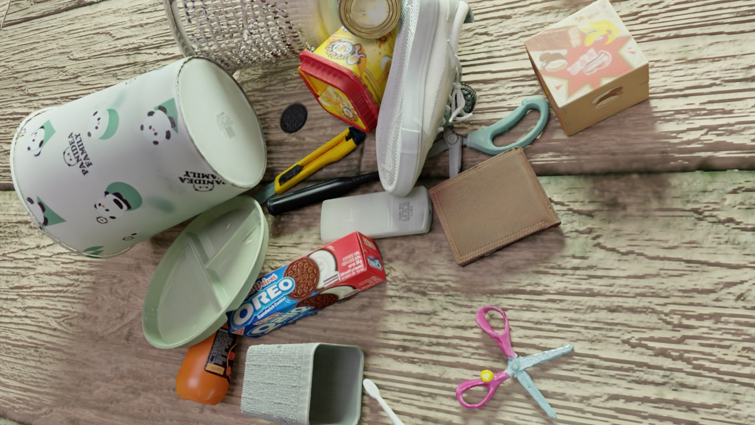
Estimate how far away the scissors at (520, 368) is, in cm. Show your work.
Edge pixels: (494, 306), (469, 408)
Actual span across the view ≈ 11.1 cm
Span in pixels = √((494 - 469)² + (408 - 306)²) = 105 px
Focal length ≈ 540 px
Distance from the camera = focal length · actual span / span in pixels = 540 · 11.1 / 105 = 57.1 cm
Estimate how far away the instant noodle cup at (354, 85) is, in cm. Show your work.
Edge pixels: (343, 27), (343, 121)
Actual span across the view ≈ 12.2 cm
Span in pixels = 121 - 27 = 94 px
Distance from the camera = focal length · actual span / span in pixels = 540 · 12.2 / 94 = 70.1 cm
